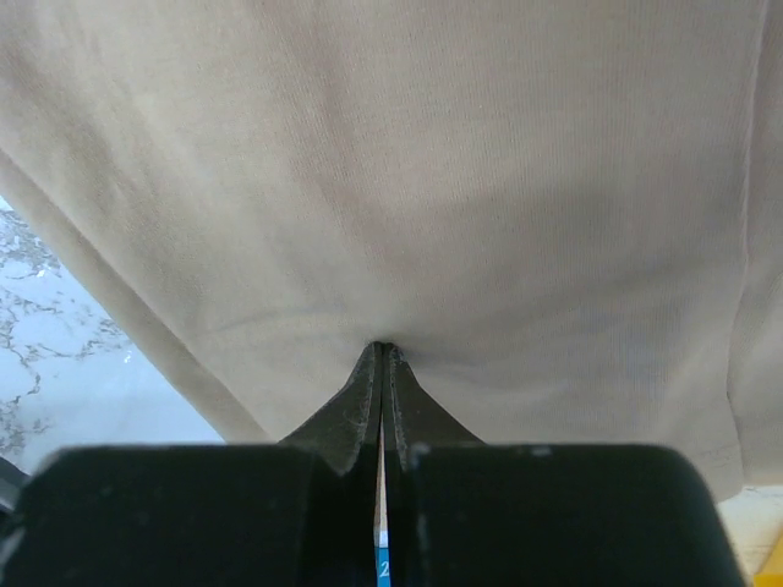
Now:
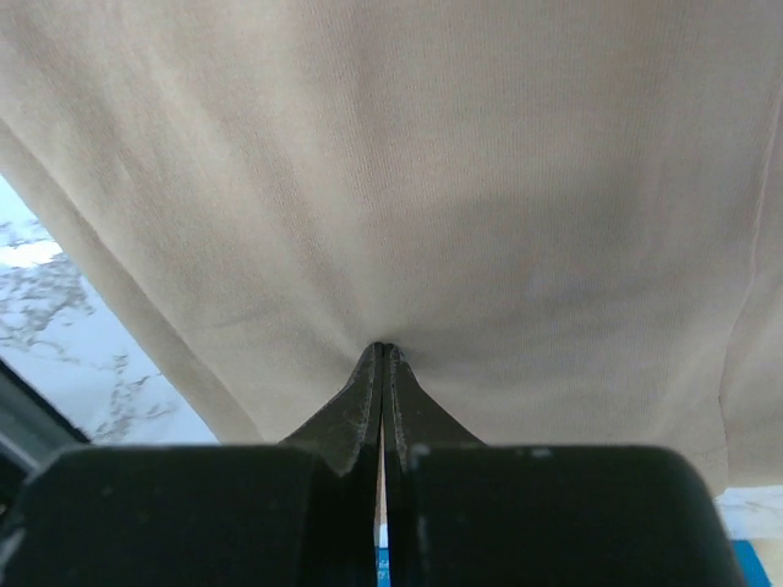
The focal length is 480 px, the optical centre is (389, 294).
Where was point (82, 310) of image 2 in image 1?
out of view
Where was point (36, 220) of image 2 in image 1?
out of view
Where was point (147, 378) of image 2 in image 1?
[19, 397]
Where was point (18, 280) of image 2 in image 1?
out of view
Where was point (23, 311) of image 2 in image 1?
out of view
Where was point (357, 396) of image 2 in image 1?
on the gripper
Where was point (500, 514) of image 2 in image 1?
on the gripper
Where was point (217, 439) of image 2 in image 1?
hidden
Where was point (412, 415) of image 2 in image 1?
on the gripper
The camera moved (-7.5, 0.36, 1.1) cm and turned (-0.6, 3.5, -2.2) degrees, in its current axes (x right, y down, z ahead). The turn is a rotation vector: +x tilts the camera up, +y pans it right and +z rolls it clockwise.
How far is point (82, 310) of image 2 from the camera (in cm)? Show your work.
Same point in image 1: out of view, so can't triangulate
Depth by eye ~ 14.9 cm
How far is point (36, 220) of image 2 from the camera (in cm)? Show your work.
Same point in image 1: out of view, so can't triangulate
Depth by eye ~ 12.7 cm
